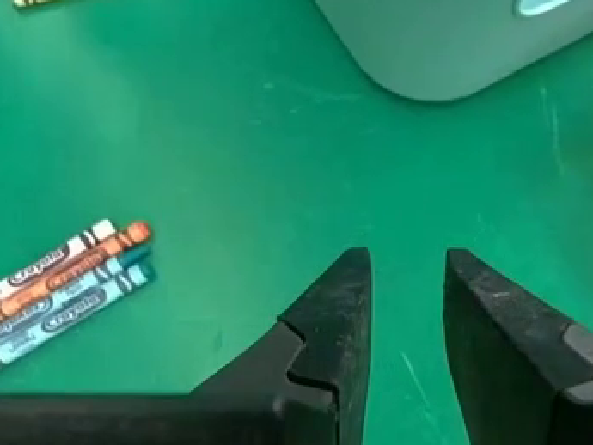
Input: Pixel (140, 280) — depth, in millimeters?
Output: 258 mm
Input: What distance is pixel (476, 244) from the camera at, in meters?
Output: 0.25 m
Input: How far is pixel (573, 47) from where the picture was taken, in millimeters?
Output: 275 mm
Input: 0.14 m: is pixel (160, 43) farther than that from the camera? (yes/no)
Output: yes
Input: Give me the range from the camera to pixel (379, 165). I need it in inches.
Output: 11 in
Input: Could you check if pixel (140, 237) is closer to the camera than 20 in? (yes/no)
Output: yes
